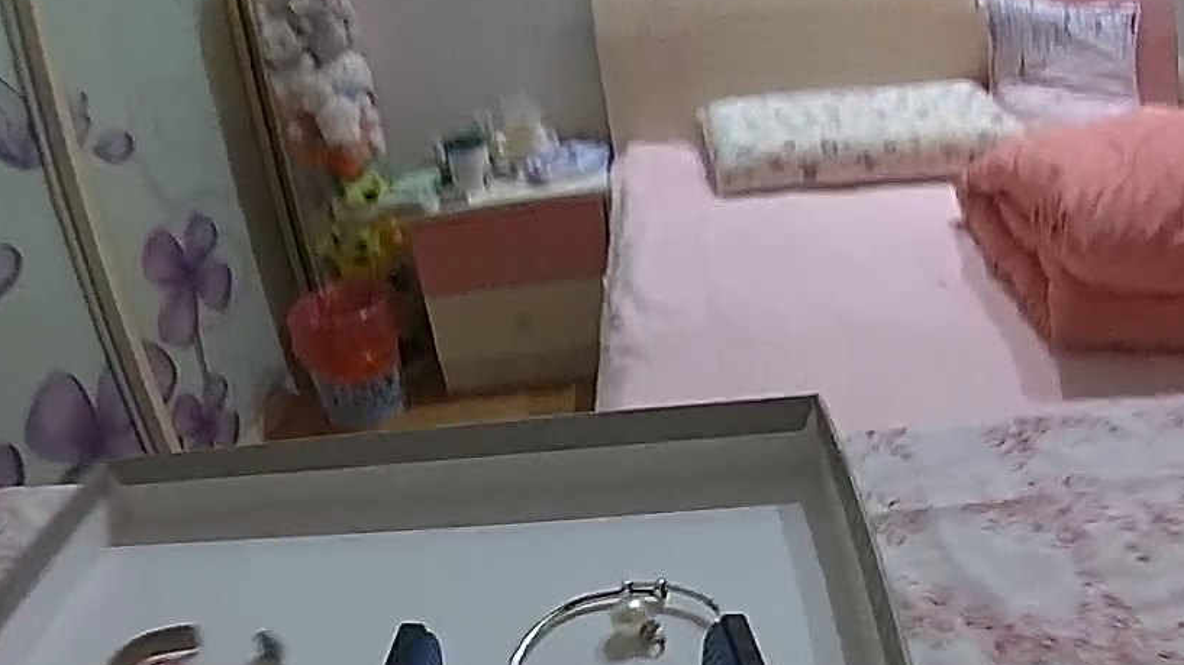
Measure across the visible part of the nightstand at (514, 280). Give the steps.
True span ≈ 47.9 cm
Edge pixels: (503, 183), (527, 385)
Span in pixels = √((527 - 503)² + (385 - 183)²) = 203 px
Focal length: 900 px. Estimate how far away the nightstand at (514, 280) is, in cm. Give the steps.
Depth = focal length × true span / span in pixels = 900 × 47.9 / 203 = 212.4 cm
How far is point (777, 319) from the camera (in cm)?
122.7
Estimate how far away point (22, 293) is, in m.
1.307
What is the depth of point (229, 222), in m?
2.004
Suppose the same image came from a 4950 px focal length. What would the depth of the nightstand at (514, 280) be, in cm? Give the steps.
Depth = focal length × true span / span in pixels = 4950 × 47.9 / 203 = 1168.0 cm
